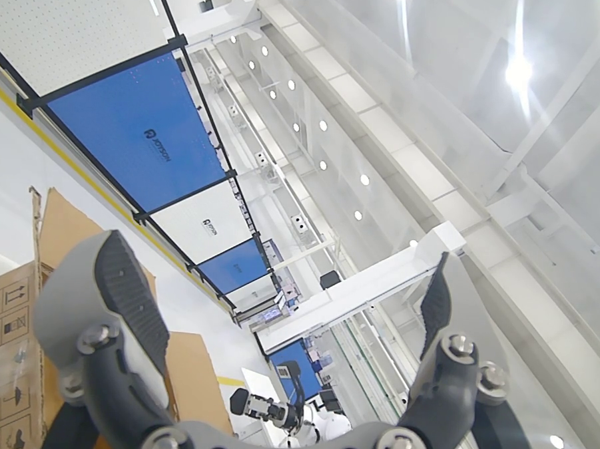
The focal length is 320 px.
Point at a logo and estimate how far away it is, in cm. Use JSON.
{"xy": [148, 134], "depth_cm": 268.8}
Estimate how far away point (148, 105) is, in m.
2.486
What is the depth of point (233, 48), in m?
11.055
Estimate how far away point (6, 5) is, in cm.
163.7
